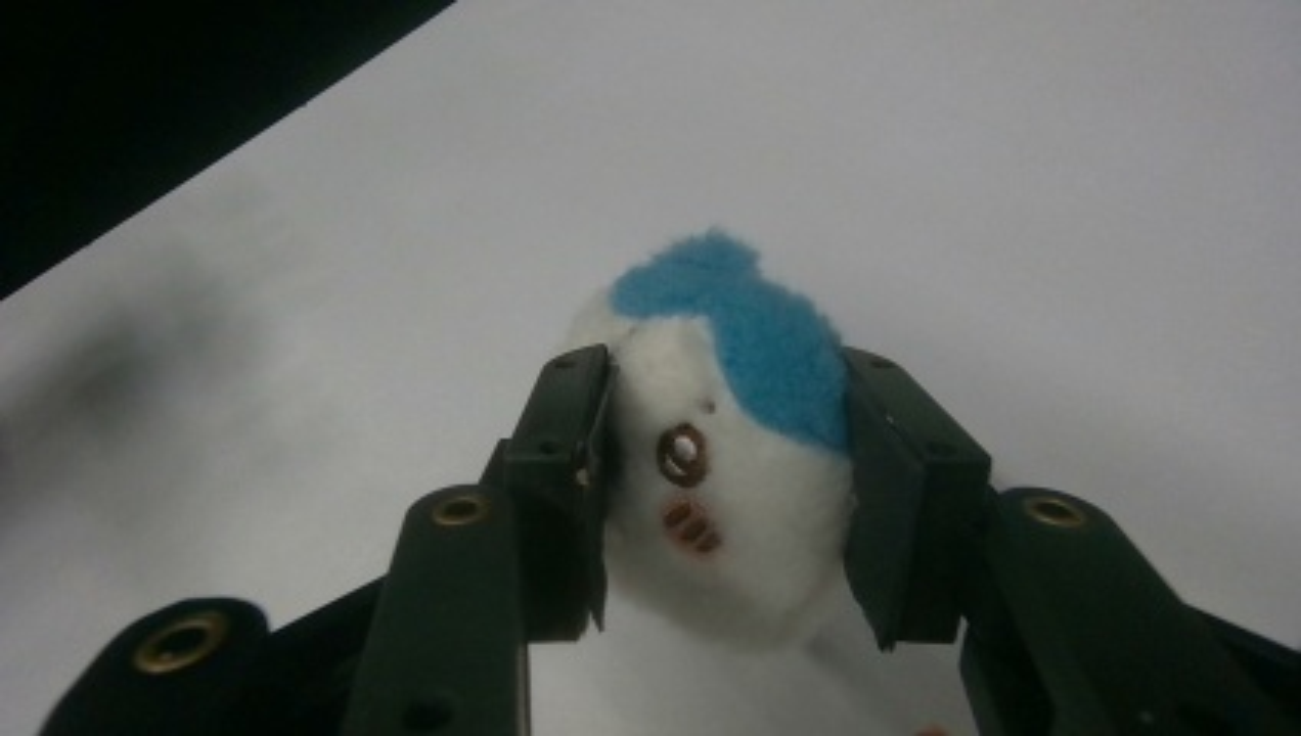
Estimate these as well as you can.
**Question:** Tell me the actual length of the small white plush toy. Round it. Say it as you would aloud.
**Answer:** seven centimetres

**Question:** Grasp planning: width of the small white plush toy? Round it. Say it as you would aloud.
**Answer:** three centimetres

